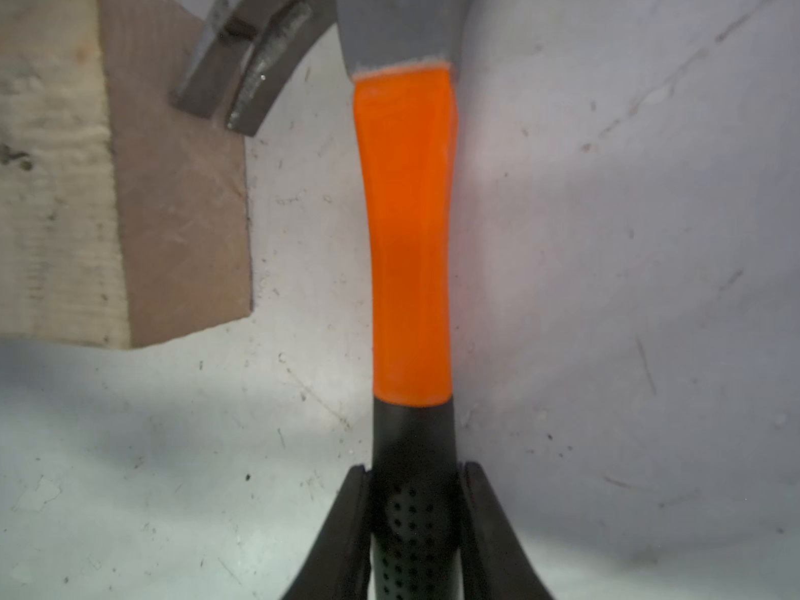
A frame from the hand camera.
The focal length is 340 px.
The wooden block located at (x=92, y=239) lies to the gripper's left.
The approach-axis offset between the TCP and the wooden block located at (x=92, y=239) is 1 cm.
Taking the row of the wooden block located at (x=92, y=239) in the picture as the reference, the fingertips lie below it.
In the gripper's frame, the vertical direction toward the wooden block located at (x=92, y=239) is up.
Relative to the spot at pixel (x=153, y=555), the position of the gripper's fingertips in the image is higher.
